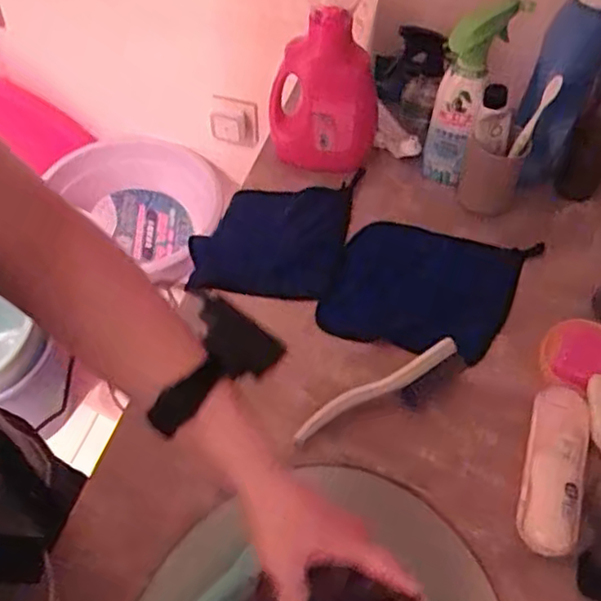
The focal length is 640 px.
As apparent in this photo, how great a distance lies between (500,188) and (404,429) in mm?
354

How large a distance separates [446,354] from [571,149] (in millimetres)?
419

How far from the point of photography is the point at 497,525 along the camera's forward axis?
0.61 meters

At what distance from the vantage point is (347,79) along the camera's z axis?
31.87 inches

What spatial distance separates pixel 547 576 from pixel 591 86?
615mm

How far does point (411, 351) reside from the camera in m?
0.71

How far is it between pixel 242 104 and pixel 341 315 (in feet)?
1.96

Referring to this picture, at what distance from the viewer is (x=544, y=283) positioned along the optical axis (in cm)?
80.9

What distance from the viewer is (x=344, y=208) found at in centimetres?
84.8

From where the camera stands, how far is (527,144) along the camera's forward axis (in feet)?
2.62

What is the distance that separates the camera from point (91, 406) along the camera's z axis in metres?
1.52

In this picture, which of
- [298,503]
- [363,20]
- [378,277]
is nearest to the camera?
[298,503]

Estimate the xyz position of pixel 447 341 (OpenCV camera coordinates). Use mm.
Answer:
(156, 44, 679)

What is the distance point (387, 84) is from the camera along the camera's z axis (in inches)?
40.21

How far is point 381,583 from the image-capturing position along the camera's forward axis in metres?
0.48

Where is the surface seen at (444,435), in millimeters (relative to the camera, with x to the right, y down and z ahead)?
(147, 138, 653)

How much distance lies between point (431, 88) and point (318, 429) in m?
0.53

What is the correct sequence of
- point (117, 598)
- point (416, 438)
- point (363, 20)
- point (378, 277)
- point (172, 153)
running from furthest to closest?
point (172, 153) > point (363, 20) > point (378, 277) > point (416, 438) > point (117, 598)

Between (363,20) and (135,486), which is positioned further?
(363,20)

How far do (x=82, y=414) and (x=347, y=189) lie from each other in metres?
0.94

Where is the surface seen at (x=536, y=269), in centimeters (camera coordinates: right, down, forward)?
(30.1, -3.9, 81.9)

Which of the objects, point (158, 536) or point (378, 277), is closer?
point (158, 536)

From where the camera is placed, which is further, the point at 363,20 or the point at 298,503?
the point at 363,20
